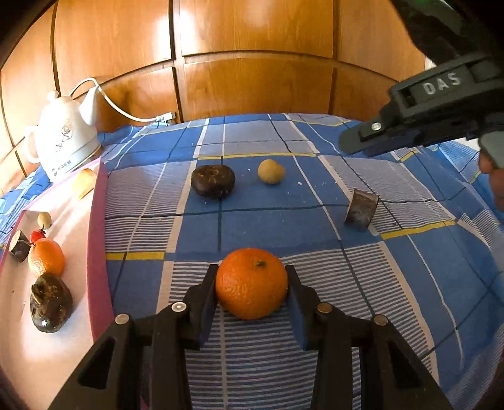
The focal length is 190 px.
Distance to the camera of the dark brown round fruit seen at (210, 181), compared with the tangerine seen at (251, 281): farther.
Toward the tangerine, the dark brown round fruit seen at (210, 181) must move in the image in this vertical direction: down.
